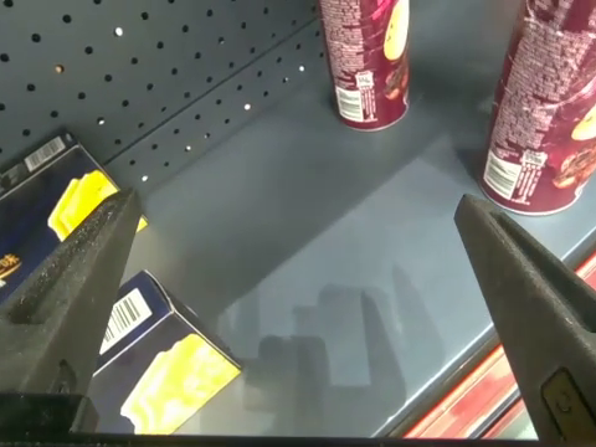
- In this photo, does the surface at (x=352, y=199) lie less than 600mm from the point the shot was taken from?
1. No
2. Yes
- 2
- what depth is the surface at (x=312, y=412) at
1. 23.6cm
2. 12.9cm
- 1
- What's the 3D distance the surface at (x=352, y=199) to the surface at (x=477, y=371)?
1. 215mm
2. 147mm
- 2
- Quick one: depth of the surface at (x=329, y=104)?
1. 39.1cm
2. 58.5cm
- 1
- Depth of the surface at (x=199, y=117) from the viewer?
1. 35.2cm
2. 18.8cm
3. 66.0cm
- 1
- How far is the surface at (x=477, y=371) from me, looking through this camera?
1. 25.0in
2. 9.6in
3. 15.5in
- 2
